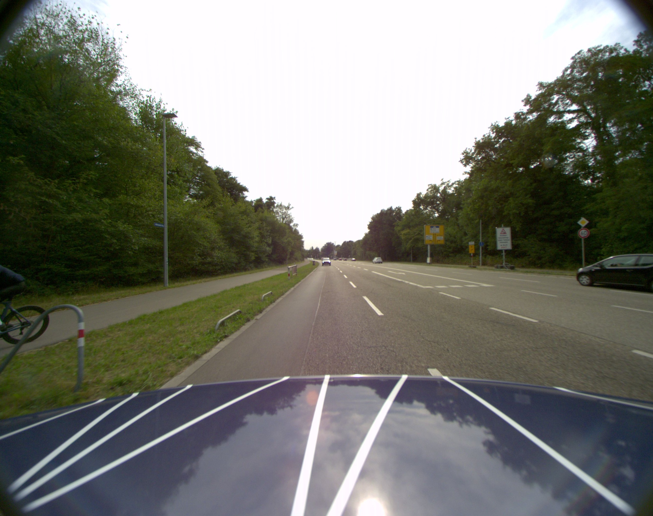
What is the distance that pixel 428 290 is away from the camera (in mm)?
10913

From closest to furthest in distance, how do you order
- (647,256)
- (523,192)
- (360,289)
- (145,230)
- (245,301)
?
(245,301) < (360,289) < (145,230) < (647,256) < (523,192)

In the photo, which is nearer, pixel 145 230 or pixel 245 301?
pixel 245 301

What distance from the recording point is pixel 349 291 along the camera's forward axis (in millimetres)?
11410

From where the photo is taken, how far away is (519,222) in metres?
22.6

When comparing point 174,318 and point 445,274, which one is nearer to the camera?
point 174,318

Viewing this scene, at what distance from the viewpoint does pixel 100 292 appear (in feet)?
31.8

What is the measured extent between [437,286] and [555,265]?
62.7 feet

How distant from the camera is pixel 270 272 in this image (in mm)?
25257

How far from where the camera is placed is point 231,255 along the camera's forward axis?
19487 millimetres

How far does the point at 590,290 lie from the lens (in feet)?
32.3

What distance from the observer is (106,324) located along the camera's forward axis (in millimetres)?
5897

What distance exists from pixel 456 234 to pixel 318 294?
37.4 metres

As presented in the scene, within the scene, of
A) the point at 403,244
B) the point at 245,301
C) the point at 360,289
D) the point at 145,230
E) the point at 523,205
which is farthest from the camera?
the point at 403,244

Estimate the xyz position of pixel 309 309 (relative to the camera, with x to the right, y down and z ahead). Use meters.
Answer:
(-0.62, 1.63, 7.68)

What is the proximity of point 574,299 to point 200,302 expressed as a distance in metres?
13.6

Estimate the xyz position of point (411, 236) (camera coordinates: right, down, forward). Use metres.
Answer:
(19.12, -5.57, 52.50)

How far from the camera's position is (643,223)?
47.7ft

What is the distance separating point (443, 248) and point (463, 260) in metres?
5.83

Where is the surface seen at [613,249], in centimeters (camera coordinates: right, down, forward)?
(2285, -85, 1835)

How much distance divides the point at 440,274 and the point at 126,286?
72.4 ft

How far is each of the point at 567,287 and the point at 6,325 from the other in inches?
717

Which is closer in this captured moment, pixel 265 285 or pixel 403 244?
pixel 265 285
